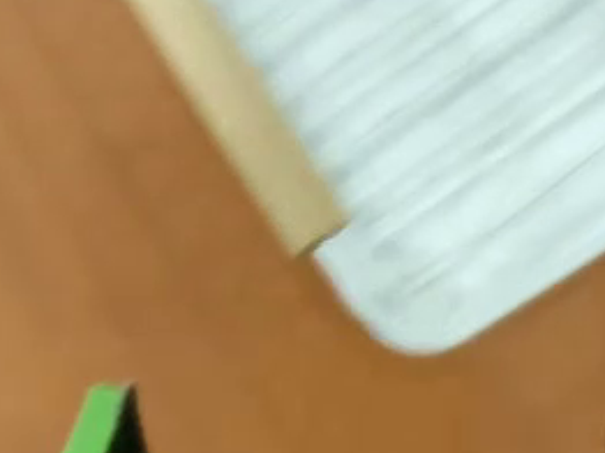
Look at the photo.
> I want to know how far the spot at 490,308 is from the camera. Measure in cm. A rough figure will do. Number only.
28
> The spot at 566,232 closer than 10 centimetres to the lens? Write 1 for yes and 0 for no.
0
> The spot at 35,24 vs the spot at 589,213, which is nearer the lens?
spot at 589,213
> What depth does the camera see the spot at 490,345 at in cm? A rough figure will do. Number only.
29
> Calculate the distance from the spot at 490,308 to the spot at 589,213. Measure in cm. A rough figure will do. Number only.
5
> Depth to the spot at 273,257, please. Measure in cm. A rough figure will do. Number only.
31
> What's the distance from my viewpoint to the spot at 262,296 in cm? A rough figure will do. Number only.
31
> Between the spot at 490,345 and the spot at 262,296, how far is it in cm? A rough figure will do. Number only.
8
